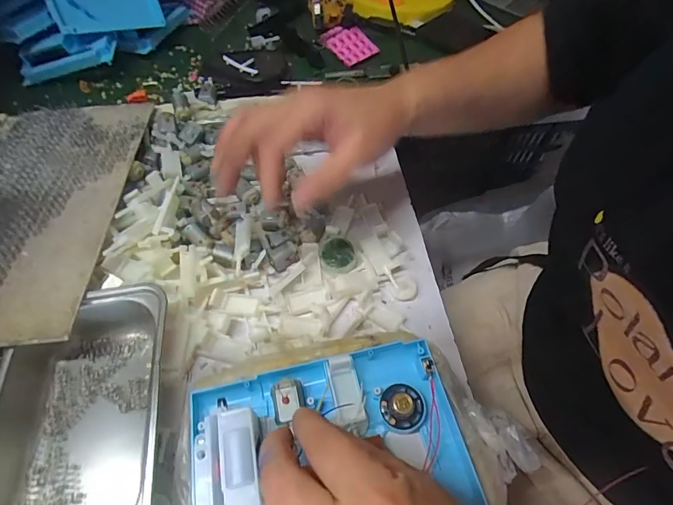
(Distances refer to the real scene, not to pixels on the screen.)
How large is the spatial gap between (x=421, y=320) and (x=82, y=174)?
13.54 inches

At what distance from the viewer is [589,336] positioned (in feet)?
0.798

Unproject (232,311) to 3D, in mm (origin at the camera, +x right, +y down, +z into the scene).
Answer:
(-88, 50, 328)

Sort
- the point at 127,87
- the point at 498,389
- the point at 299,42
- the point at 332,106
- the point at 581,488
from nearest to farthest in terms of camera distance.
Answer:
the point at 332,106 < the point at 581,488 < the point at 498,389 < the point at 127,87 < the point at 299,42

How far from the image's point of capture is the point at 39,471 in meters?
0.260

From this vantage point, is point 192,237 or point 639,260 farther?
point 192,237

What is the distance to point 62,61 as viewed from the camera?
489mm

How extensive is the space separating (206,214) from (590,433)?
403 mm

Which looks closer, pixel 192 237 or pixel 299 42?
pixel 192 237

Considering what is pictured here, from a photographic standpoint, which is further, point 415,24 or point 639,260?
point 415,24

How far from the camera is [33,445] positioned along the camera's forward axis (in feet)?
0.879

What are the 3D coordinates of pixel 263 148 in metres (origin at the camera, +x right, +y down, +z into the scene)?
(-0.052, -0.074, 0.278)

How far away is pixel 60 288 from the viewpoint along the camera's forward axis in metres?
0.295

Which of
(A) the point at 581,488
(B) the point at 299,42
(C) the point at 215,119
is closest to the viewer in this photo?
(A) the point at 581,488

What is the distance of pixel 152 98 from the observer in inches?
19.45

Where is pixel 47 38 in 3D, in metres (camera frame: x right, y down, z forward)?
(-0.360, -0.266, 0.483)

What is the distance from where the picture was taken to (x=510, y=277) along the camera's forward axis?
0.426 meters

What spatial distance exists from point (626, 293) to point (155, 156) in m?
0.419

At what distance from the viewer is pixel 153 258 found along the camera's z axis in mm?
322

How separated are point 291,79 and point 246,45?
12.6cm

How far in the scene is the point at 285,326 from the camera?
1.054ft

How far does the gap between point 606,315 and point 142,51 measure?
0.618 metres

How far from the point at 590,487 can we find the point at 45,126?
0.611 m
